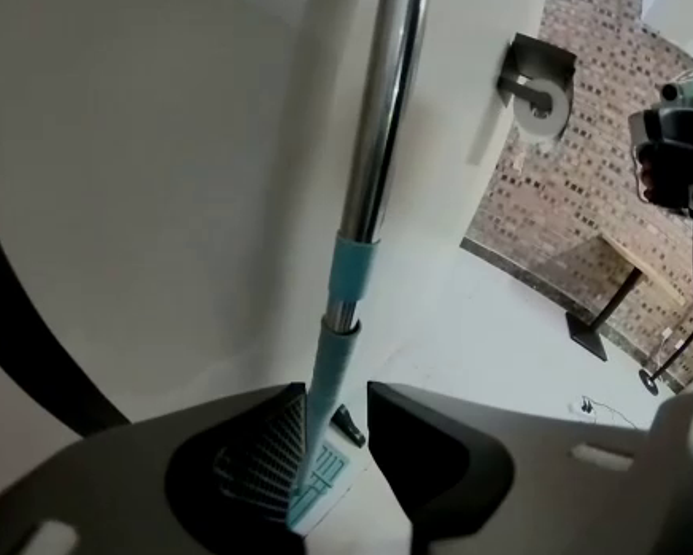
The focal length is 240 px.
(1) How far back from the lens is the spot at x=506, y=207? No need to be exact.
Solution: about 182 cm
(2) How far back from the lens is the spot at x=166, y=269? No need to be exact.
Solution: about 8 cm
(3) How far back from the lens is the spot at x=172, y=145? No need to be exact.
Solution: about 6 cm
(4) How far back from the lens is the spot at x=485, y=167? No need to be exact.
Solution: about 51 cm
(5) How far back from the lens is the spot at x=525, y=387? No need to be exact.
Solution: about 106 cm
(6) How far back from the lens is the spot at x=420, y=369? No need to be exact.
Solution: about 105 cm
